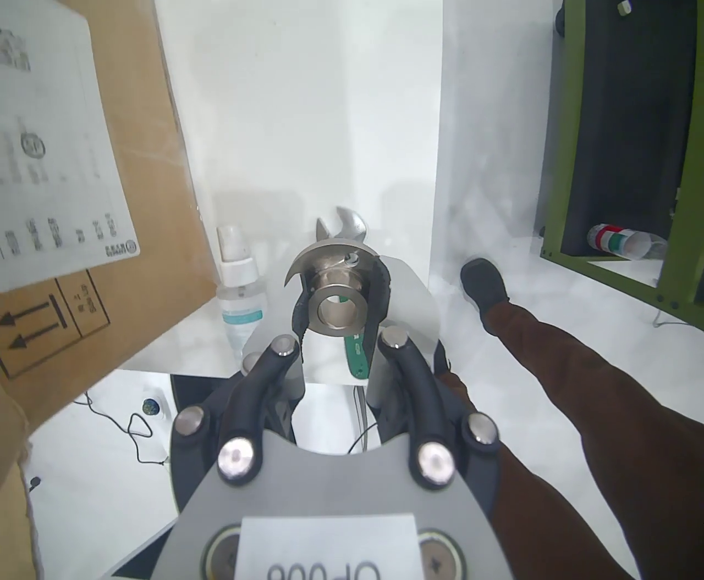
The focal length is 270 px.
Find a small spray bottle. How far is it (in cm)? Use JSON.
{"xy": [240, 295], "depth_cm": 19.7}
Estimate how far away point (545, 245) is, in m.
0.64
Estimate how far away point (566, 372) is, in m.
0.46
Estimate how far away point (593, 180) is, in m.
0.57
